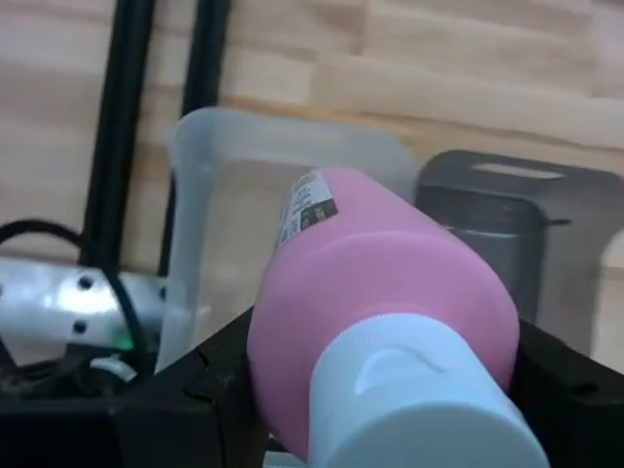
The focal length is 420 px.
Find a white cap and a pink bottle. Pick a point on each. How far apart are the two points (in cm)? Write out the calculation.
White cap: pixel (412, 408), depth ≈ 4.7 cm
Pink bottle: pixel (382, 330), depth ≈ 6.4 cm
Offset across the image ≈ 0.5 cm
Depth offset = 6.4 − 4.7 = 1.7 cm
Distance = √(offset across the image² + depth offset²) = √(0.5² + 1.7²) = 1.8 cm
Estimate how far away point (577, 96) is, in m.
0.330
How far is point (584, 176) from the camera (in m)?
0.252
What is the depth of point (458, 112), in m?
0.325
